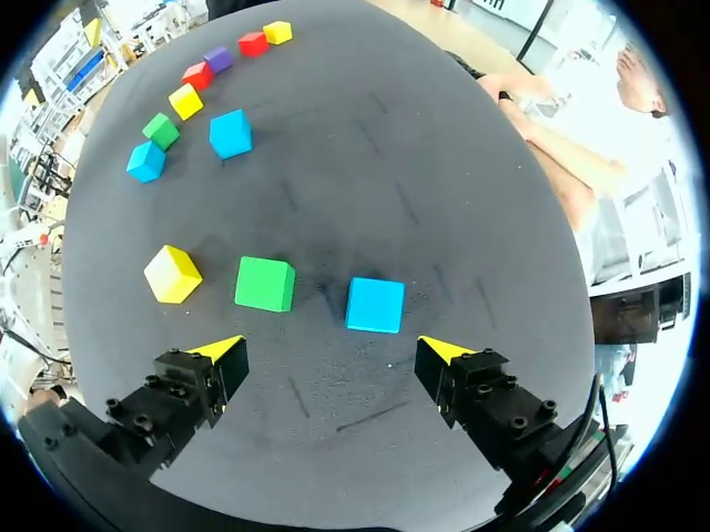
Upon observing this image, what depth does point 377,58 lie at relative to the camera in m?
0.220

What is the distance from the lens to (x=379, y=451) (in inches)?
5.26

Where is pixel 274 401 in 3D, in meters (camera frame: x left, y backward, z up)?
(0.047, -0.142, -0.104)

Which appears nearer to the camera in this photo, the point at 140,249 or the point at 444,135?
the point at 140,249

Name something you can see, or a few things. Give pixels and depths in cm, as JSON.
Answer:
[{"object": "green cube", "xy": [264, 283], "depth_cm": 13.1}, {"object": "yellow cube", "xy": [171, 274], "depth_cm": 13.0}, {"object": "blue cube", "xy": [374, 304], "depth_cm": 13.0}]

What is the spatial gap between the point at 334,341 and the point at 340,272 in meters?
0.049

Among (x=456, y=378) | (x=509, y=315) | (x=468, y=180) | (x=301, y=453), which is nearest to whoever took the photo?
(x=456, y=378)

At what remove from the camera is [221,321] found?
15.3 centimetres

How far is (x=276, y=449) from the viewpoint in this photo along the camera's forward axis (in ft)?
0.434

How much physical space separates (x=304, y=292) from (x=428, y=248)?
96mm

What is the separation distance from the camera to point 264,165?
18.0cm

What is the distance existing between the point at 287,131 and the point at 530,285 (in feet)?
0.875

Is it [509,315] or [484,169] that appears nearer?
[509,315]

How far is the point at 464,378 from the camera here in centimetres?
6.1

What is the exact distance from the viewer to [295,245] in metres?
0.166

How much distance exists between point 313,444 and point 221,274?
149 millimetres

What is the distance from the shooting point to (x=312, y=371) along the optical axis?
0.485ft

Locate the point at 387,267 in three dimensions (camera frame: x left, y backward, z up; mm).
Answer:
(-34, -164, -7)
